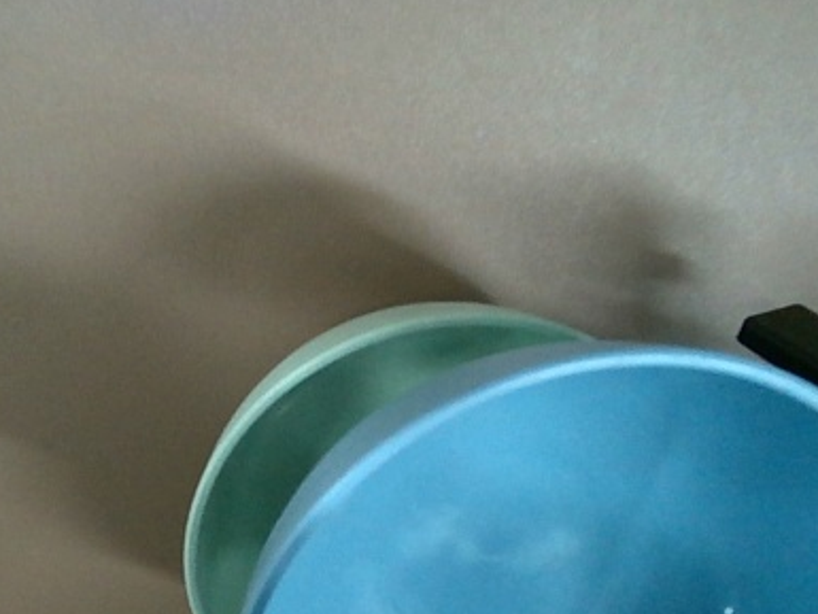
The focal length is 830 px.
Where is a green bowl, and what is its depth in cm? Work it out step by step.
Position in the image: (294, 442)
Opposite edges: (184, 559), (485, 306)
Size in pixels = √((485 − 184)² + (559 − 306)²) = 393 px
Actual size ≈ 9.5 cm
Distance from the camera = focal length × actual size ÷ size in pixels = 830 × 9.5 ÷ 393 = 20.1 cm
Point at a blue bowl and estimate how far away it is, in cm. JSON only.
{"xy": [602, 610], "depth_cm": 18.9}
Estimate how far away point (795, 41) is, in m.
0.22
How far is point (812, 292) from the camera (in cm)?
24.7
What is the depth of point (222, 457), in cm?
19.4
